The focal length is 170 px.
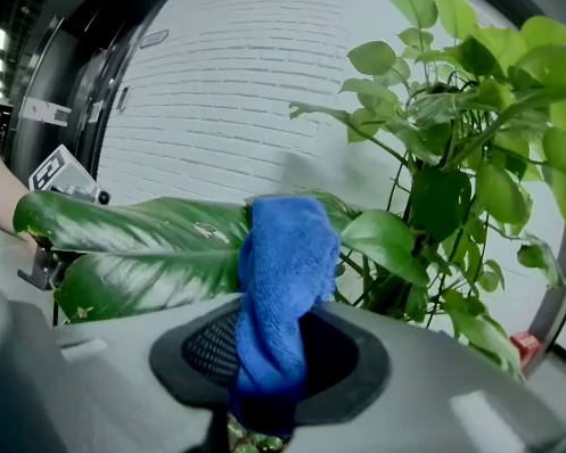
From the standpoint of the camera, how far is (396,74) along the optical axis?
10.95 inches

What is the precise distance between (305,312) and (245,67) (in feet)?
2.887

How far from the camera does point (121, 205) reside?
2.501 feet

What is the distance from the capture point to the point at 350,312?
0.260ft

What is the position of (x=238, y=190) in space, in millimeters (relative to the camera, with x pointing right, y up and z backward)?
(-175, 140, -651)

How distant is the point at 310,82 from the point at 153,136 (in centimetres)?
78.5

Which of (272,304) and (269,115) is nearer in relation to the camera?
(272,304)

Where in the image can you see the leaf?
(147, 252)

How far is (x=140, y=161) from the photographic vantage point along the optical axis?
695 mm

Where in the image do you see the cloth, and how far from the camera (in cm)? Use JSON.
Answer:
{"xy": [283, 273], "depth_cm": 7.9}

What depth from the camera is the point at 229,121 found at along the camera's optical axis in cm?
60.6

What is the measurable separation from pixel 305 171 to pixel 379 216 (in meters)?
0.494

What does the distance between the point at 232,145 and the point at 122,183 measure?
0.735m

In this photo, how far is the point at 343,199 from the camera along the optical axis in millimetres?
601

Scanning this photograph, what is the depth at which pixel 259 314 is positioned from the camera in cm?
7.3

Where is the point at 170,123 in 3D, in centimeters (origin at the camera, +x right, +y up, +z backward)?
(-53.8, 48.7, -64.0)

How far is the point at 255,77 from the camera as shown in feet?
1.832
